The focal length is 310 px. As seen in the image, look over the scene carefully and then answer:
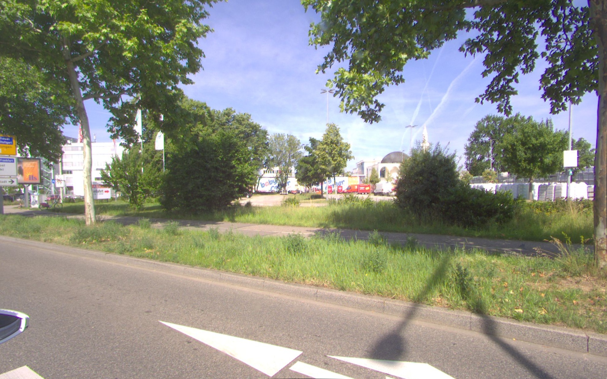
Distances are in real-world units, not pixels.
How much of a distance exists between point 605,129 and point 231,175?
17311 mm

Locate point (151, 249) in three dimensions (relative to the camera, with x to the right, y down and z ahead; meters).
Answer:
(-3.77, 1.29, 7.68)

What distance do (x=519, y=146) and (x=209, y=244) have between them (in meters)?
29.9

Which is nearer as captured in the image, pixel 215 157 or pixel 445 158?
pixel 445 158

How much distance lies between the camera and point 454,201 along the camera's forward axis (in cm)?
1192

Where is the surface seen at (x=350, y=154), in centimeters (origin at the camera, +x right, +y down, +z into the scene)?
(355, -303, 2378)

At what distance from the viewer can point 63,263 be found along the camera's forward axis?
7245mm

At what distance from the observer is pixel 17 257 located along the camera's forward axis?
7974 mm

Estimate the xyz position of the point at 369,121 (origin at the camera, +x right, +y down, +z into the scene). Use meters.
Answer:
(1.49, -1.62, 7.07)

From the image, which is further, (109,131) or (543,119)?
(543,119)

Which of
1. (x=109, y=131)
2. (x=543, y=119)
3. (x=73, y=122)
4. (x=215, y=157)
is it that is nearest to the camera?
(x=109, y=131)

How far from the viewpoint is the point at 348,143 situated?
77.5 ft

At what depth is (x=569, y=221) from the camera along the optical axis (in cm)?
1013

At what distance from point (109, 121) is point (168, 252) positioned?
430 inches

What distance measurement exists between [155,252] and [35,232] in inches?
315

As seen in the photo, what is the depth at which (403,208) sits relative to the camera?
550 inches

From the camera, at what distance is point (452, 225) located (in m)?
12.1

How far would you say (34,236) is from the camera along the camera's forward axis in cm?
1068

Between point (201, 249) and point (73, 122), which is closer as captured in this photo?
point (201, 249)

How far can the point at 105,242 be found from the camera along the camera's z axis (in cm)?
939

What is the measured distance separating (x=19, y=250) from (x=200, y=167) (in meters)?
10.0

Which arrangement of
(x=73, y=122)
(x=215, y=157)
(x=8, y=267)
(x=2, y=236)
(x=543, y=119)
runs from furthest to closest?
1. (x=543, y=119)
2. (x=73, y=122)
3. (x=215, y=157)
4. (x=2, y=236)
5. (x=8, y=267)

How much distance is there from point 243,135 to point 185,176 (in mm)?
62066
